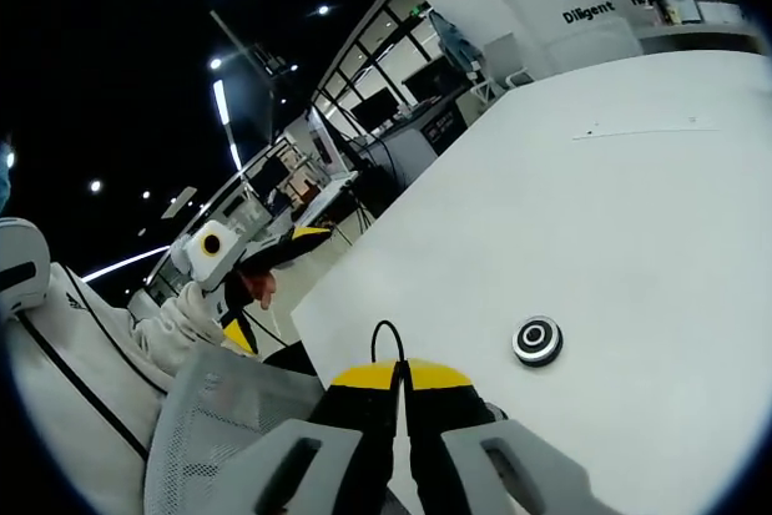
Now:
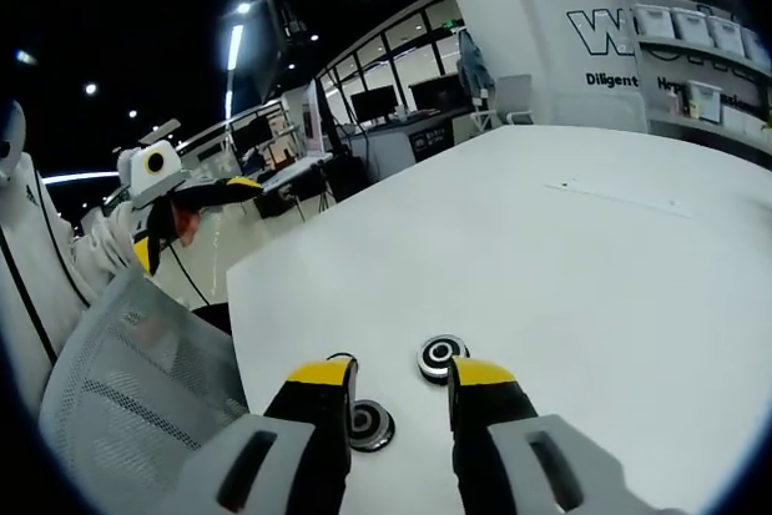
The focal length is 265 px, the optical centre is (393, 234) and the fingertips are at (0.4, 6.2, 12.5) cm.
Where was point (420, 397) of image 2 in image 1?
[524, 382]
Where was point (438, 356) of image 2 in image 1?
[532, 339]
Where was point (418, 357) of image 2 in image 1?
[512, 344]
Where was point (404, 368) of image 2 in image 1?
[500, 358]
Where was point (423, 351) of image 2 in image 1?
[516, 337]
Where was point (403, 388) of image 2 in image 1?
[503, 378]
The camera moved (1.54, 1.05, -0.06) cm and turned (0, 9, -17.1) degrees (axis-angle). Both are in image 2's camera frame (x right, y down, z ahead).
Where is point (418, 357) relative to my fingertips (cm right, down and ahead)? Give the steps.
Same point in image 1: (512, 344)
Lens distortion: too large to triangulate
Estimated depth ≈ 20.2 cm
Right of the camera ≈ 2.0 cm
Down from the camera ≈ 10.1 cm
Offset = (right, down, depth) - fingertips = (2.0, 10.1, 20.2) - (0.4, 6.2, 12.5) = (1.6, 3.9, 7.7) cm
Between the fingers? no
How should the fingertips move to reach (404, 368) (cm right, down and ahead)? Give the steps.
Same point in image 1: (500, 358)
Lens distortion: too large to triangulate
Estimated depth ≈ 21.5 cm
Right of the camera ≈ 1.0 cm
Down from the camera ≈ 11.9 cm
Offset = (right, down, depth) - fingertips = (1.0, 11.9, 21.5) - (0.4, 6.2, 12.5) = (0.6, 5.7, 9.0) cm
Between the fingers? no
